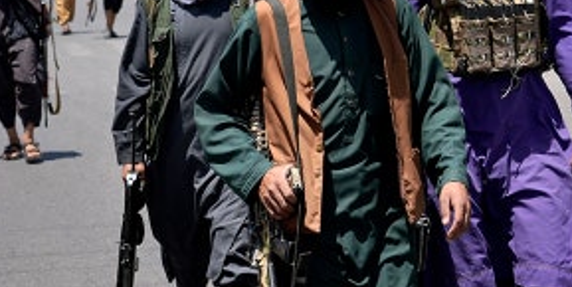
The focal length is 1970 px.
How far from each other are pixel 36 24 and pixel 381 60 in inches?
330

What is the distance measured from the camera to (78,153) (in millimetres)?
14089

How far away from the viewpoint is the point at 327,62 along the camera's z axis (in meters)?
4.79

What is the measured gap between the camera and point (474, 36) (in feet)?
18.0

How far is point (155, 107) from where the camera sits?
696cm

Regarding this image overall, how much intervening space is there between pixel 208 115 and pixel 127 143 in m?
2.15

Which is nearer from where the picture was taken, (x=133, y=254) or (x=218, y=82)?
(x=218, y=82)

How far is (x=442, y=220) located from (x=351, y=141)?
29 cm

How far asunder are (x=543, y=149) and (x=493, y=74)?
0.25 m

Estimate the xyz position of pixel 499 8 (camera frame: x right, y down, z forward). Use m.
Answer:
(0.59, -0.37, 5.49)

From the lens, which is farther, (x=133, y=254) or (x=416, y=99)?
(x=133, y=254)

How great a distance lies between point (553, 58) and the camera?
5593 mm

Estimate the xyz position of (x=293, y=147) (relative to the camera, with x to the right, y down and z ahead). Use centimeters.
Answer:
(2, 1, 474)

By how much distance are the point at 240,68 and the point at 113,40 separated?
22.6m

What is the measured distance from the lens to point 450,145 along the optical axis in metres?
4.77

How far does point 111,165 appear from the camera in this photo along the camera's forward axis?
13324 mm

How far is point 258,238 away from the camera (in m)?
4.87

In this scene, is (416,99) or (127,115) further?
(127,115)

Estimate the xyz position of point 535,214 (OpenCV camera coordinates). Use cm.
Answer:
(68, 19, 535)

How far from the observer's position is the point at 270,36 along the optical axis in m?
4.80

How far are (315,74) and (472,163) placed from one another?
82cm
